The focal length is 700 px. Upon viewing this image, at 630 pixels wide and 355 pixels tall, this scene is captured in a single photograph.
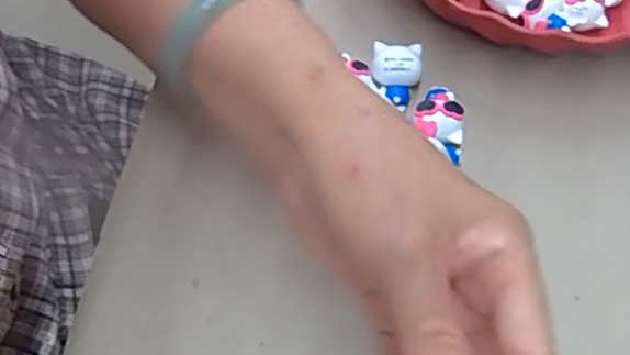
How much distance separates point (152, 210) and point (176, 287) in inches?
1.65

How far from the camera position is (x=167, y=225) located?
0.339 metres

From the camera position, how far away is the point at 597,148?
35.6 cm

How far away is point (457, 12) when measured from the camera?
0.333 meters

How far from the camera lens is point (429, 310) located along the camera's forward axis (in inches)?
8.28

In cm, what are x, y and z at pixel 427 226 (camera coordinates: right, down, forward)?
(3.5, 1.5, 21.5)

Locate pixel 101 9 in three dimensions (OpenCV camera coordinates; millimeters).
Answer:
(-94, -75, 318)

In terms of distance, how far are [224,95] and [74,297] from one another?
152 mm

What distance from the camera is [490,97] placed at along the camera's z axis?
0.372m

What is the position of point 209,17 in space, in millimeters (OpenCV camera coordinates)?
(-39, -61, 268)

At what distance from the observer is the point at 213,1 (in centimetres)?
26.7

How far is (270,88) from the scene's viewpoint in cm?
25.1

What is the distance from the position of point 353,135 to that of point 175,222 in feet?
0.461

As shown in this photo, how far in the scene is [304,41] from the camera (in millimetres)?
255

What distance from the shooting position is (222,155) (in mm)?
347

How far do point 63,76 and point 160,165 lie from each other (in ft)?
0.461
